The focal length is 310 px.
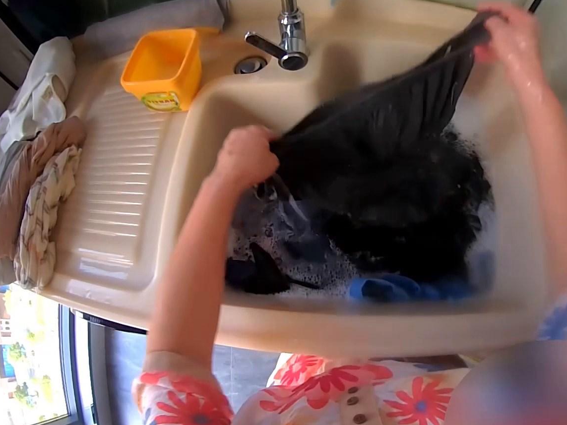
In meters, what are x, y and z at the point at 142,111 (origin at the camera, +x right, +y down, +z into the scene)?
(-0.296, -0.201, 0.553)

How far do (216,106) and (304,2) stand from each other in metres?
0.268

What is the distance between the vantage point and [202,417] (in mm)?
205

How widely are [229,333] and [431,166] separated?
1.409 feet

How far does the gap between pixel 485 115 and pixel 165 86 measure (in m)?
0.601

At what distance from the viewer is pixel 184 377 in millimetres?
234

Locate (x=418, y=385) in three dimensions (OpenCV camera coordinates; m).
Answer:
(0.116, 0.160, 0.227)

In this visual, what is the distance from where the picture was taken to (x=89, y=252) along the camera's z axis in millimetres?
474

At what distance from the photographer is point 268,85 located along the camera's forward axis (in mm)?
475

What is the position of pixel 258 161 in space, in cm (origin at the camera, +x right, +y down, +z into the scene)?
(-3.0, -5.9, 35.2)

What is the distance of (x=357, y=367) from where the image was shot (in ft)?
0.989

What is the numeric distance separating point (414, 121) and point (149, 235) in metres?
0.427

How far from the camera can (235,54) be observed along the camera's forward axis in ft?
1.771

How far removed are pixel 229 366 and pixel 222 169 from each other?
106.9cm

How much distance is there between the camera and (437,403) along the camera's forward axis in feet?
0.625

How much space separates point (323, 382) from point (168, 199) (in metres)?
0.337

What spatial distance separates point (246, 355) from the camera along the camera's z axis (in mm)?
1157

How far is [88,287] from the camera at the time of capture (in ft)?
1.385
